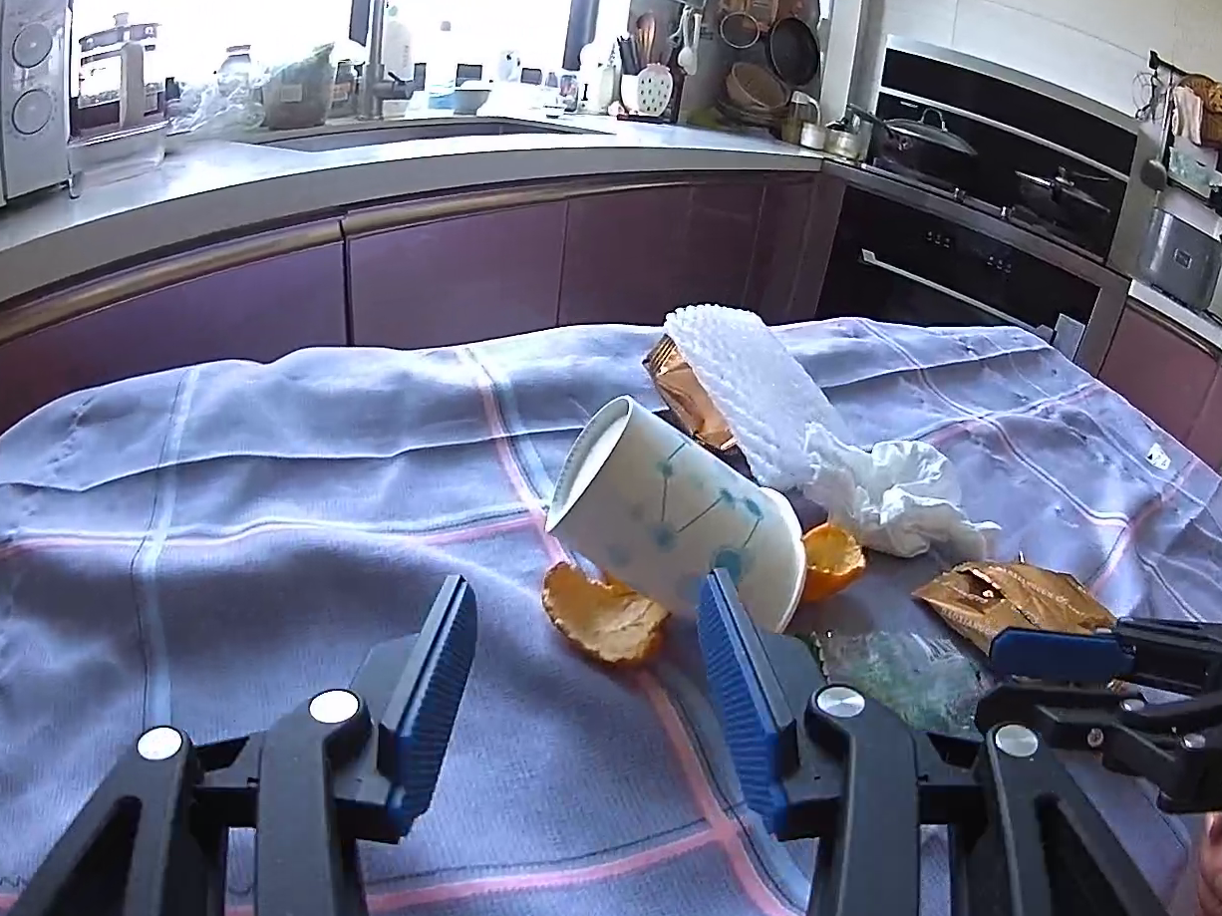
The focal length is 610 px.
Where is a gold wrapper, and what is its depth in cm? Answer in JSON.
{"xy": [670, 370], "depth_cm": 30.8}
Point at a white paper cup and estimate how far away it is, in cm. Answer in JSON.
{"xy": [642, 500], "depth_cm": 18.0}
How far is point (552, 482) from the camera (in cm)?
27.7
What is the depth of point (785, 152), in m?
1.324
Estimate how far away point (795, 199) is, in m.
1.422
